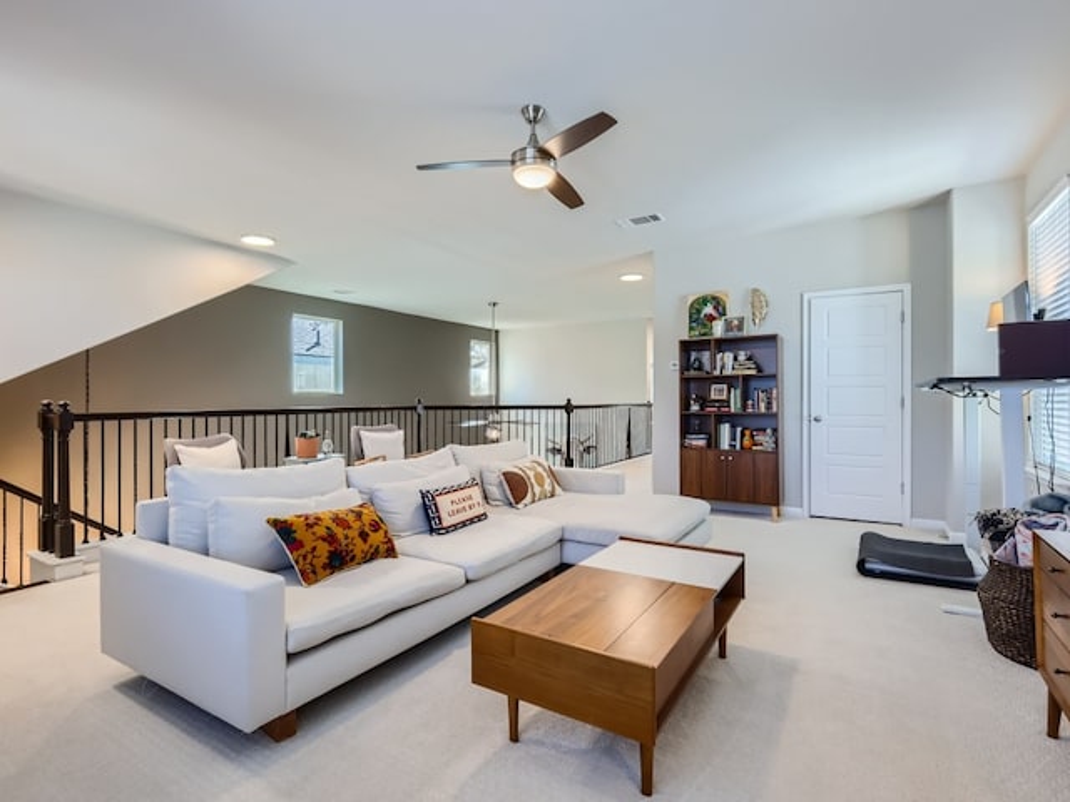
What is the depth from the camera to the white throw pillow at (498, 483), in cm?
375.2
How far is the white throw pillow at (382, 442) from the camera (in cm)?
437.3
